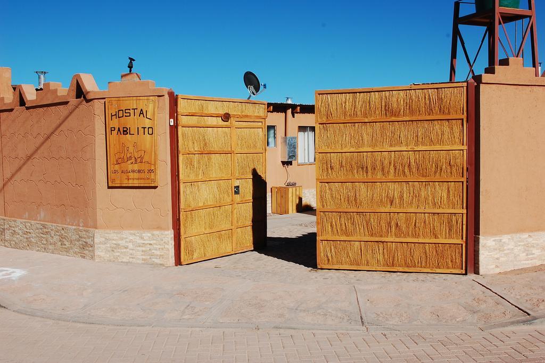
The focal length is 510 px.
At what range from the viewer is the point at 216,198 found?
10.5 m

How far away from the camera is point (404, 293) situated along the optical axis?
773 cm

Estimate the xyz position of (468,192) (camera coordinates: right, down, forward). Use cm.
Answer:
(336, 19, 873)

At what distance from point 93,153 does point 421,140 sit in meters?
6.19

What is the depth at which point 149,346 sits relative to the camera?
6023 mm

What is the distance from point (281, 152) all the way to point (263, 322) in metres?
13.2

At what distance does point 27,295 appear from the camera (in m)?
7.91

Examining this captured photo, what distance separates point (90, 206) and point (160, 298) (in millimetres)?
3346

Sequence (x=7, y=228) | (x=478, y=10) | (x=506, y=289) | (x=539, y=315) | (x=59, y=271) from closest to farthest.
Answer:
1. (x=539, y=315)
2. (x=506, y=289)
3. (x=59, y=271)
4. (x=7, y=228)
5. (x=478, y=10)

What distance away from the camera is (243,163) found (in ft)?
36.5

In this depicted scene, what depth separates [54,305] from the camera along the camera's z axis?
24.4 ft

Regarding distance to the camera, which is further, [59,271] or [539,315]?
[59,271]

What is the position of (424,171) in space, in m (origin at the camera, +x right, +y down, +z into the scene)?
(2.66, -0.18, 8.88)

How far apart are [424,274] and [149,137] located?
5622 mm

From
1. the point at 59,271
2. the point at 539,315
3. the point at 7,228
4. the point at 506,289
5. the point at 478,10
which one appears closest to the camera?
the point at 539,315

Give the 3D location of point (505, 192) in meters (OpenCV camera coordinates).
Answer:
(4.03, 0.18, 8.80)

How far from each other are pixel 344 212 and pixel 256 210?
9.36 ft

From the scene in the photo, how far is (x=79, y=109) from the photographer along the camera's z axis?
10164mm

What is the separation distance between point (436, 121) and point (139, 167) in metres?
5.49

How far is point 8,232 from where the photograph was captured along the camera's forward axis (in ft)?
39.7

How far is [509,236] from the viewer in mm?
8836

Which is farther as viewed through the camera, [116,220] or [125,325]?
[116,220]

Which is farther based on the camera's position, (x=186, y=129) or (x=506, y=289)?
(x=186, y=129)
